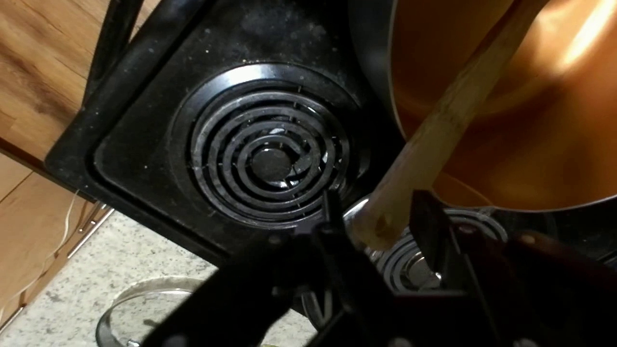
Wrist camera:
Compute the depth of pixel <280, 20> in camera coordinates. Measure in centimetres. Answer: roughly 26.7 centimetres
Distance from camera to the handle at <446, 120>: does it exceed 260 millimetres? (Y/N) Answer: N
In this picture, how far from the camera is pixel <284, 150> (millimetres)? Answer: roughly 324 millimetres
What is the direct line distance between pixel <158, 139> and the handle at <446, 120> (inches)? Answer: roughly 9.6 inches
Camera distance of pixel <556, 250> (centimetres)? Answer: roughly 11.3 centimetres
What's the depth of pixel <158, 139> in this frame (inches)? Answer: roughly 12.3 inches
